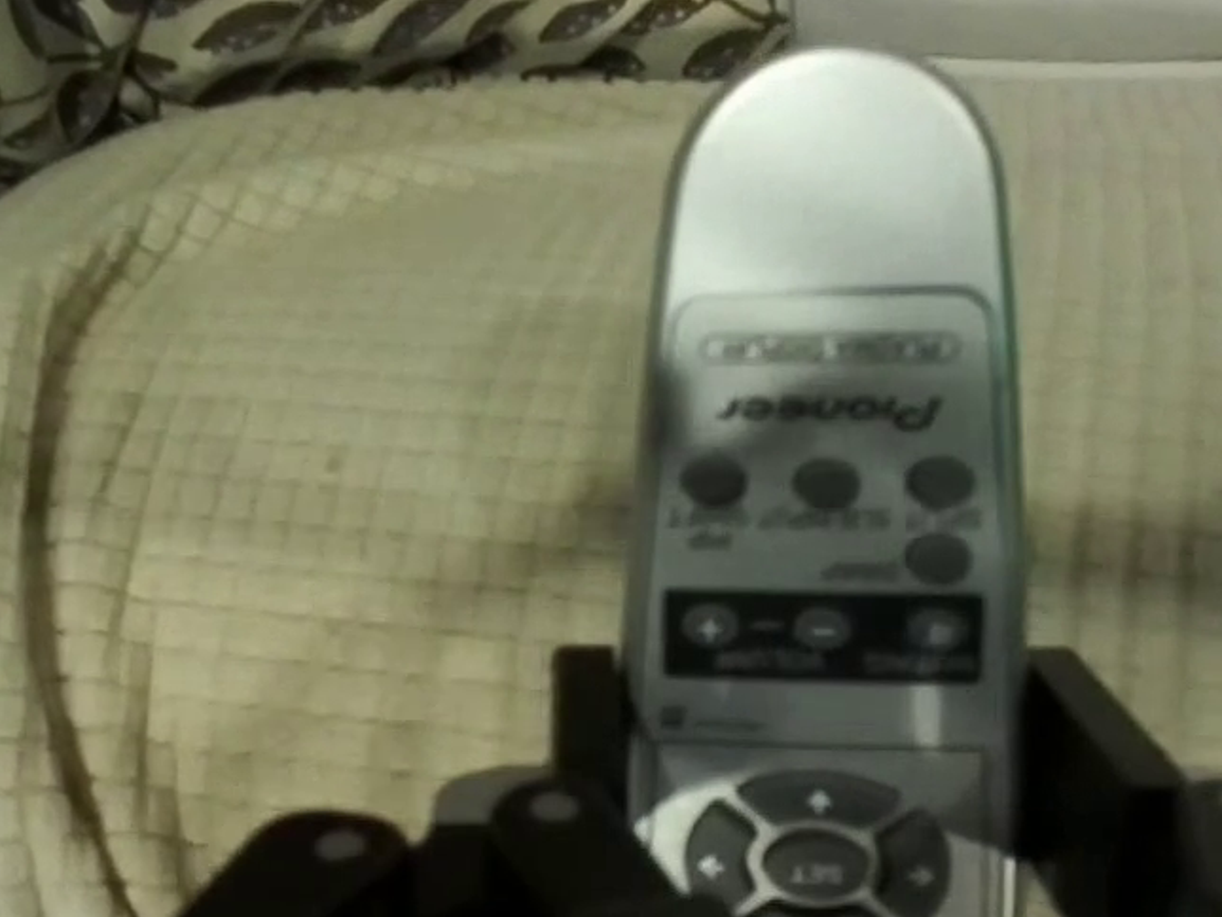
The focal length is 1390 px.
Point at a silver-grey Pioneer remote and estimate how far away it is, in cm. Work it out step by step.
Position in the image: (823, 571)
Opposite edges: (634, 538), (1024, 548)
Apparent size = √((1024 − 634)² + (548 − 538)²) = 390 px
Actual size ≈ 4.2 cm
Distance from the camera = focal length × actual size / apparent size = 1390 × 4.2 / 390 = 15.0 cm
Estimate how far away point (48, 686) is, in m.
0.205
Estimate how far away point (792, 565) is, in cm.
15.1
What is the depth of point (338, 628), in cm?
20.3
